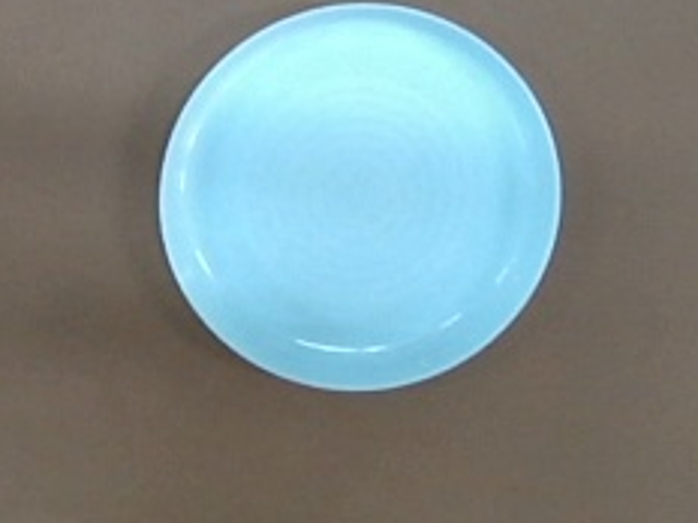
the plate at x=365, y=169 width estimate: 18.1 centimeters.
